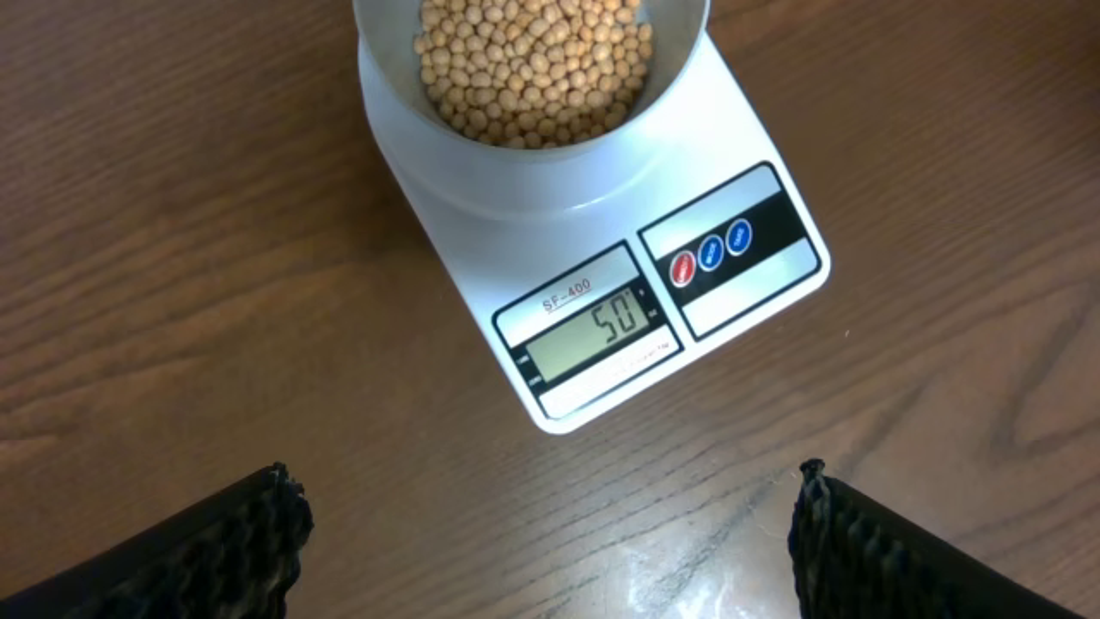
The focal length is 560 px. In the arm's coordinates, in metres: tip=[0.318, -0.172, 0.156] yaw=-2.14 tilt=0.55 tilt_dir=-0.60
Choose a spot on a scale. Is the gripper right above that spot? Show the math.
Scale: at (628, 243)
Spot straight below the gripper: (545, 420)
Offset right in the picture ≈ 0.036 m
Offset up in the picture ≈ 0.076 m
Picture right, in the arm's axes = (cos(yaw), sin(yaw)) = (cos(-2.14), sin(-2.14)) = (-0.539, -0.842)
Picture up, in the arm's axes = (-sin(yaw), cos(yaw)) = (0.842, -0.539)
Move = offset right × picture right + offset up × picture up = 0.036 × (-0.539, -0.842) + 0.076 × (0.842, -0.539) = (0.045, -0.071) m
Goal = tip + move = (0.318, -0.172) + (0.045, -0.071) = (0.363, -0.243) m
Distance to move = √(0.045² + (-0.071)²) = 0.084 m
Lined up (within 0.02 m)? 0.084 ≥ 0.02, so no
